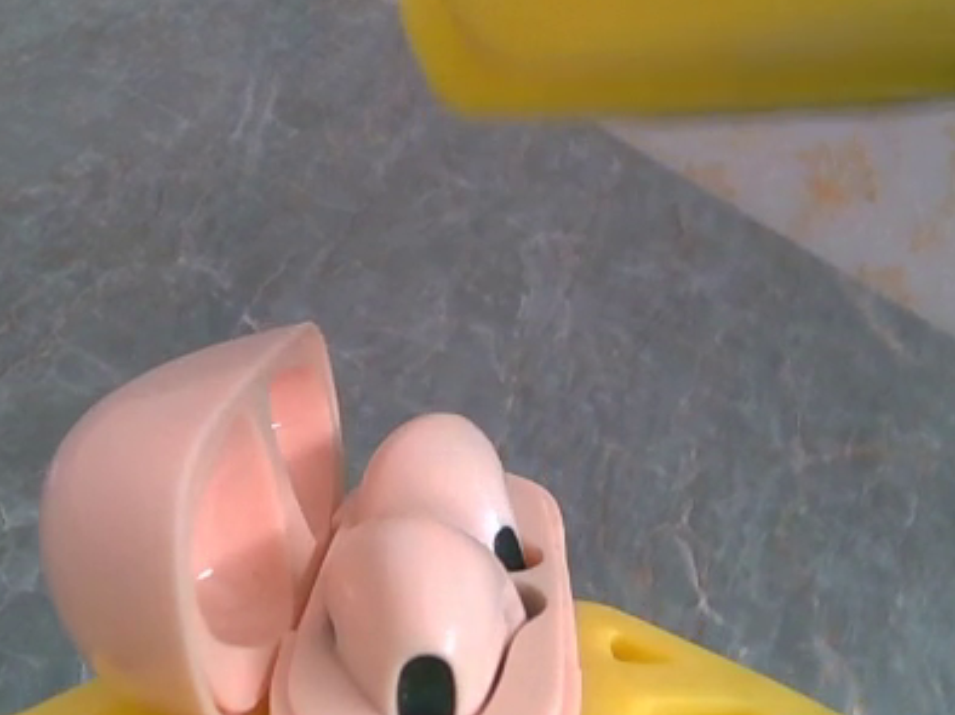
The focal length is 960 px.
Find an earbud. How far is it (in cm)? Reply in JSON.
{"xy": [422, 607], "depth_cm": 5.7}
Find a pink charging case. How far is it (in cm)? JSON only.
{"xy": [175, 522], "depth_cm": 5.6}
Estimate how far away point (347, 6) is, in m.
0.713
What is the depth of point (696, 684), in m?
0.070
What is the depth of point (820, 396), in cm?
50.7
